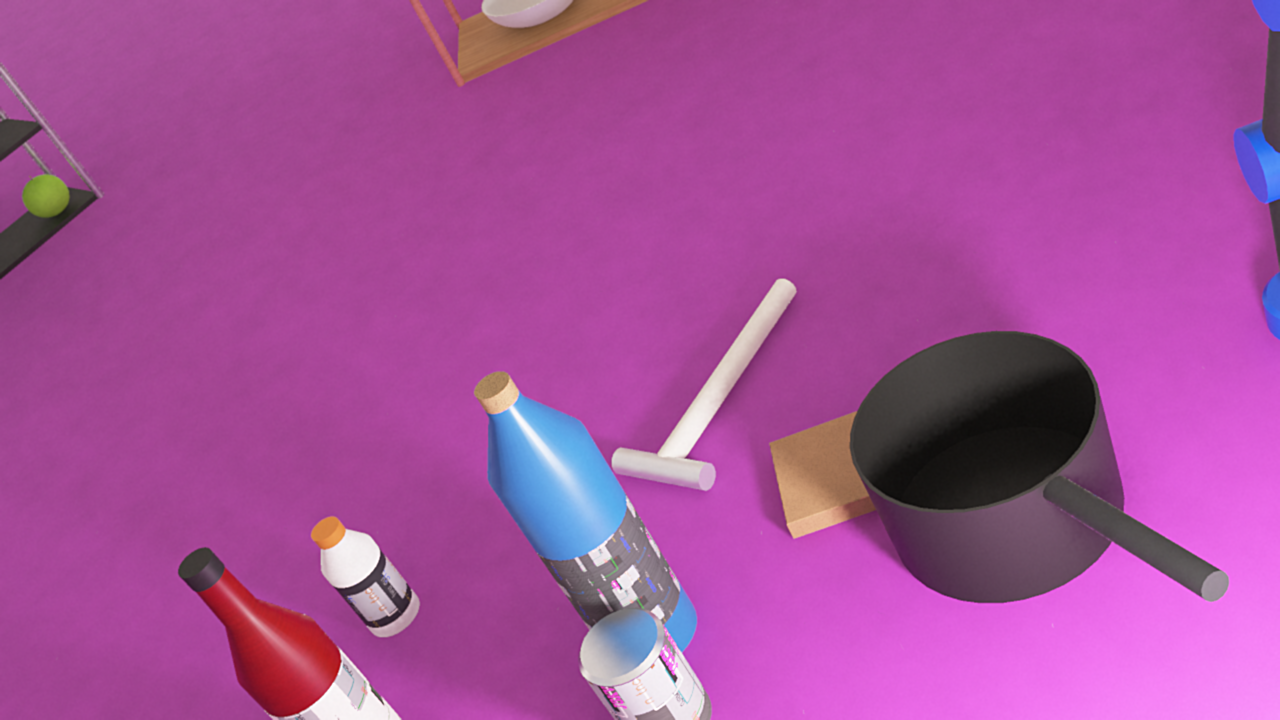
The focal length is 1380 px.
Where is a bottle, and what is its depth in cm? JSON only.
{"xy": [576, 512], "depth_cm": 108.2}
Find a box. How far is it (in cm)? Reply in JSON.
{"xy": [819, 477], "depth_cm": 125.8}
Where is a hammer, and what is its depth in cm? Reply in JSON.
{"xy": [706, 405], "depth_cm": 139.6}
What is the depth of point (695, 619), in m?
1.22
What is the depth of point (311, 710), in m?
1.11
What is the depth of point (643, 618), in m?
1.09
